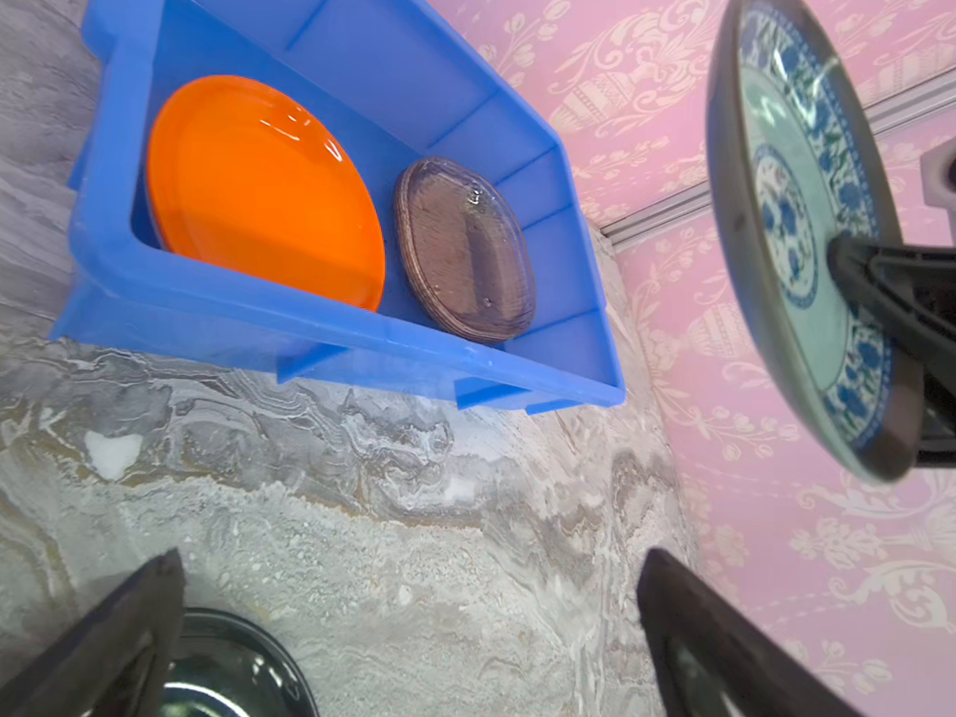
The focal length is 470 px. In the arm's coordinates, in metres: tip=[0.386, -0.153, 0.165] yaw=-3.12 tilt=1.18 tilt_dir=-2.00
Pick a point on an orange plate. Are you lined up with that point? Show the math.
Orange plate: at (259, 195)
Where the gripper would land if lowered vertically: (138, 584)
Gap right in the picture ≈ 0.007 m
Gap up in the picture ≈ 0.179 m
Picture right, in the arm's axes = (cos(yaw), sin(yaw)) = (cos(-3.12), sin(-3.12)) = (-1.000, -0.022)
Picture up, in the arm's axes = (-sin(yaw), cos(yaw)) = (0.022, -1.000)
Move = gap right · picture right + gap up · picture up = 0.007 · (-1.000, -0.022) + 0.179 · (0.022, -1.000) = (-0.003, -0.179) m
New position = tip + move = (0.386, -0.153) + (-0.003, -0.179) = (0.383, -0.332) m
Length of the move = √((-0.003)² + (-0.179)²) = 0.179 m
Lined up (within 0.02 m)? 0.179 ≥ 0.02, so no
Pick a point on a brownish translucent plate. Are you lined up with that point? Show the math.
Brownish translucent plate: at (465, 250)
Where the gripper would land if lowered vertically: (138, 584)
Gap right in the picture ≈ 0.190 m
Gap up in the picture ≈ 0.236 m
Picture right, in the arm's axes = (cos(yaw), sin(yaw)) = (cos(-3.12), sin(-3.12)) = (-1.000, -0.022)
Picture up, in the arm's axes = (-sin(yaw), cos(yaw)) = (0.022, -1.000)
Move = gap right · picture right + gap up · picture up = 0.190 · (-1.000, -0.022) + 0.236 · (0.022, -1.000) = (-0.185, -0.240) m
New position = tip + move = (0.386, -0.153) + (-0.185, -0.240) = (0.201, -0.393) m
Length of the move = √((-0.185)² + (-0.240)²) = 0.303 m
Lined up (within 0.02 m)? 0.303 ≥ 0.02, so no
